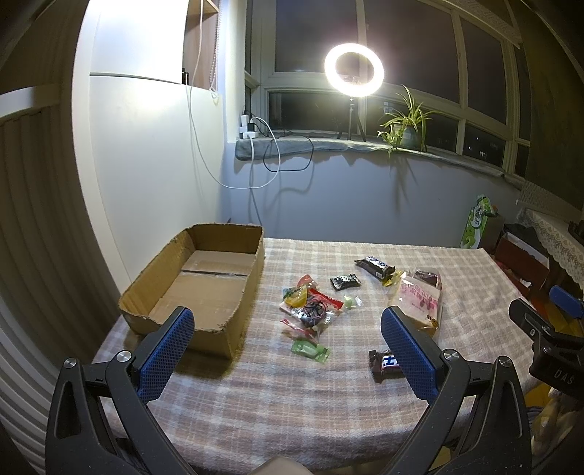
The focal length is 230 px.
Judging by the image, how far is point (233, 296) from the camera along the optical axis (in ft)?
1.08

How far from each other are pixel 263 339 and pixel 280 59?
1.62 meters

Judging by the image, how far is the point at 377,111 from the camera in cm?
124.6

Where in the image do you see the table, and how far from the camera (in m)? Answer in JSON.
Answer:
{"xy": [277, 409], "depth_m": 0.182}

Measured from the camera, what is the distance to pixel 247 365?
23.1cm

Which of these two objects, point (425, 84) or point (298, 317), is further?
point (425, 84)

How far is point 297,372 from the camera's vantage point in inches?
8.84

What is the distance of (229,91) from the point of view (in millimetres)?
697

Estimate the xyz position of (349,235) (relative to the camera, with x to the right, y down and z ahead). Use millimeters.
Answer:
(258, -34, 912)

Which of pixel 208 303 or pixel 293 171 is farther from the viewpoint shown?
pixel 293 171

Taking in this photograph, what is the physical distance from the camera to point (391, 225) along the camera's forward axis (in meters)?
0.87

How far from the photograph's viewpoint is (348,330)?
281 mm

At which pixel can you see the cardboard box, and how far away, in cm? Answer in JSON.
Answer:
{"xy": [199, 289], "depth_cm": 34.2}

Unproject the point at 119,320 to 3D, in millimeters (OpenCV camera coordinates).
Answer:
(-260, 120, 263)

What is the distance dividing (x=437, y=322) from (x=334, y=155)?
0.67m

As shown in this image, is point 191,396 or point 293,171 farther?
point 293,171

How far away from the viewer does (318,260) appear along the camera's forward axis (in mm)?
429

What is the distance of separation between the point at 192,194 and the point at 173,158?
137mm

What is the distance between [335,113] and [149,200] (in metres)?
1.39
